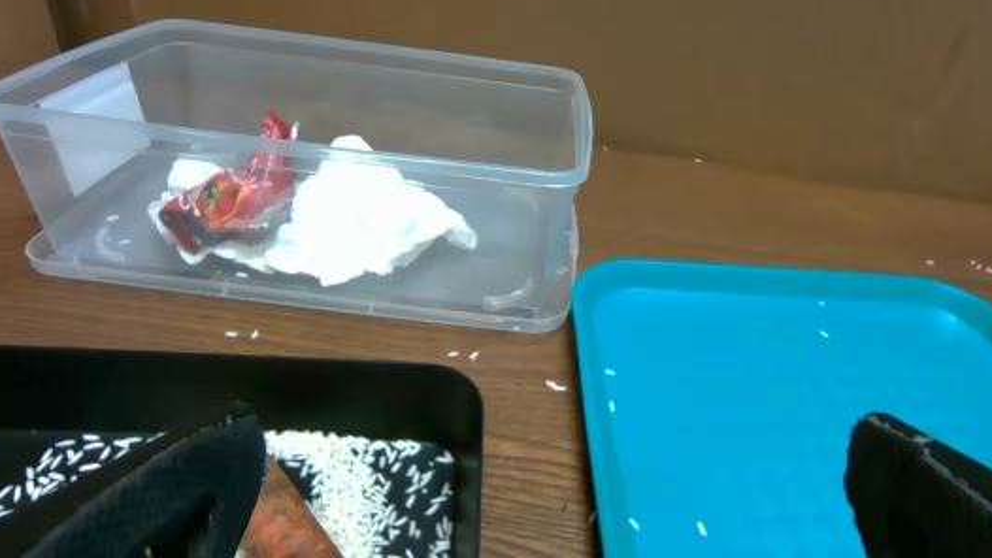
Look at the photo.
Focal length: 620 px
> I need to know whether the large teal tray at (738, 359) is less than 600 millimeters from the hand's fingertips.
Yes.
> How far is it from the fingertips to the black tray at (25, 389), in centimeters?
27.4 centimeters.
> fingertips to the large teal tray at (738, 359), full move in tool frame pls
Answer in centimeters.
Right by 10.7 centimeters / down by 16.2 centimeters / forward by 22.0 centimeters.
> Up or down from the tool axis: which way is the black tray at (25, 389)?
Down.
